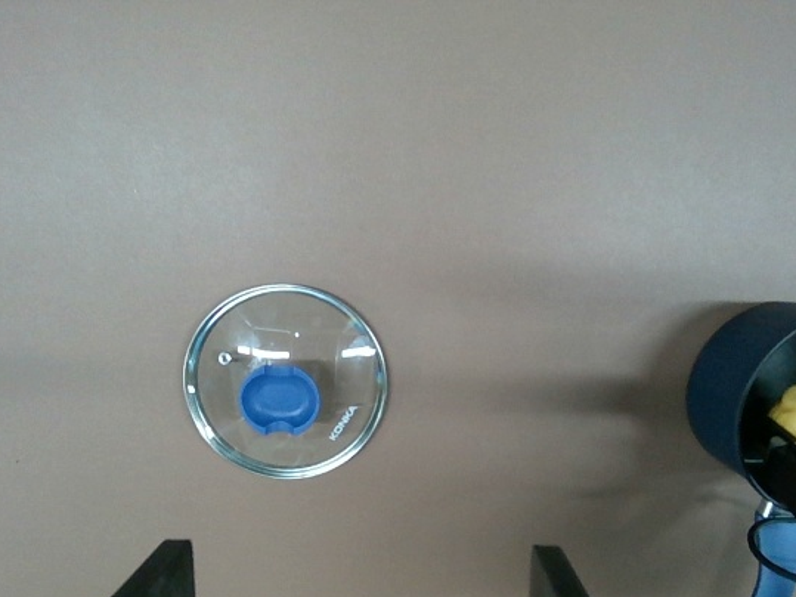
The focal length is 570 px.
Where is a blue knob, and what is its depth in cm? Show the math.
Position in the image: (281, 399)
Endpoints: (239, 400), (319, 400)
Size in the image = 319 - 239 = 80 px
Physical size ≈ 6.2 cm
Depth = focal length * physical size / size in the image = 570 * 6.2 / 80 = 44.2 cm
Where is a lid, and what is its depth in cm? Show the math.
Position in the image: (284, 365)
Endpoints: (185, 381), (386, 381)
Size in the image = 386 - 185 = 201 px
Physical size ≈ 17.1 cm
Depth = focal length * physical size / size in the image = 570 * 17.1 / 201 = 48.5 cm
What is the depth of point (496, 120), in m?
0.46
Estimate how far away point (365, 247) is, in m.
0.47
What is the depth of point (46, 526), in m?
0.51
